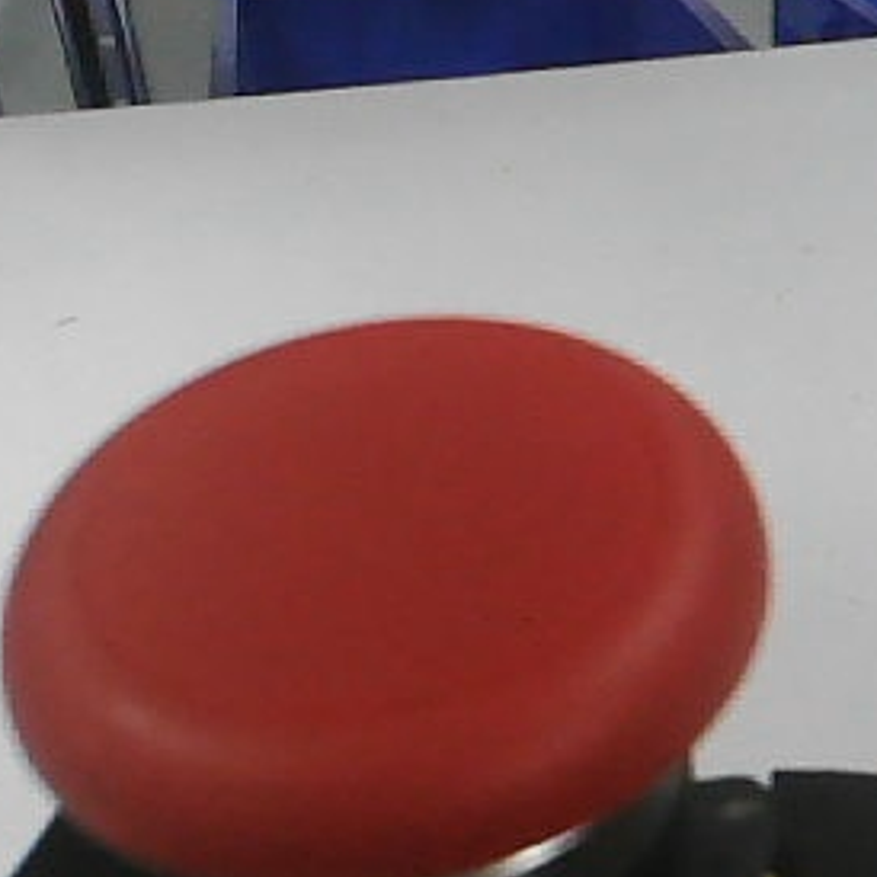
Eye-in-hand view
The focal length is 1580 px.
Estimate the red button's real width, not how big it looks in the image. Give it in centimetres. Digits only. 3.8
